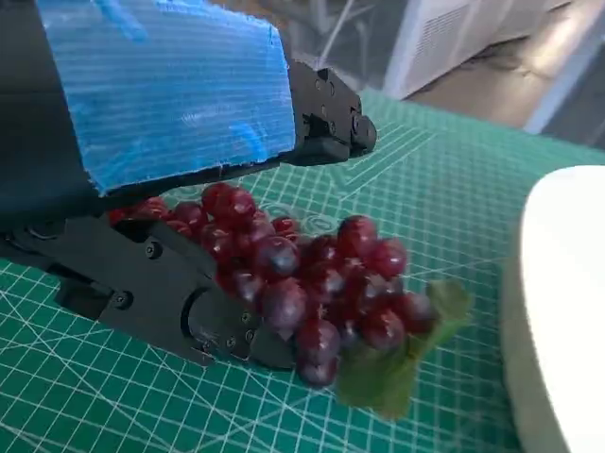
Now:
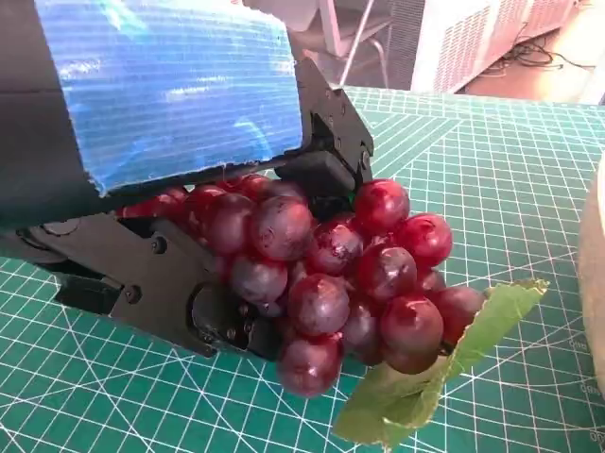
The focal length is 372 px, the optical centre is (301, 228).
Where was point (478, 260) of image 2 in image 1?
[432, 255]
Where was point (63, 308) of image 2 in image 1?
hidden
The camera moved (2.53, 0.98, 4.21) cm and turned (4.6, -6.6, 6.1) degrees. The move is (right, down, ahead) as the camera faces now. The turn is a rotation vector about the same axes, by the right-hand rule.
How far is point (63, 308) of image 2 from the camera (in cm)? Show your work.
In image 1: hidden, so can't triangulate
Depth by eye ≈ 17.3 cm
